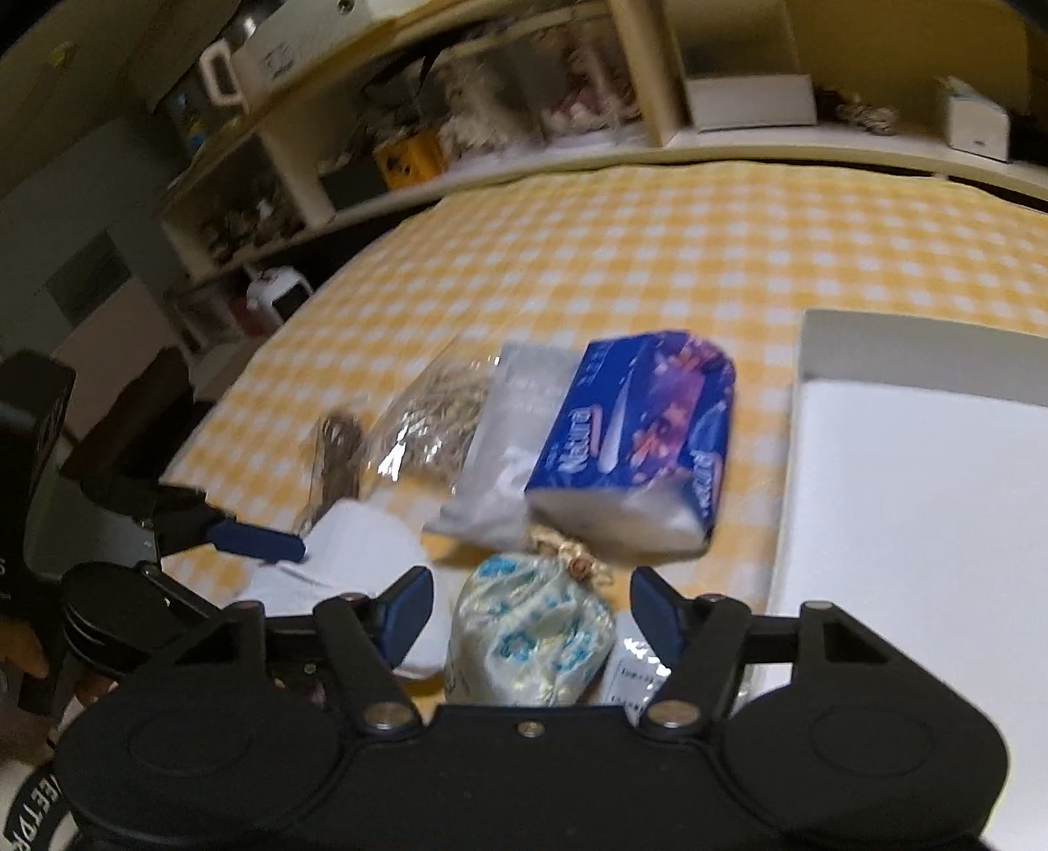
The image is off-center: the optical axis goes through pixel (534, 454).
how far is the blue packet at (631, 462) from the camera along each axis (x right, y down, z forward)? give three numbers in centimetres.
Answer:
(4.3, 0.4, 21.8)
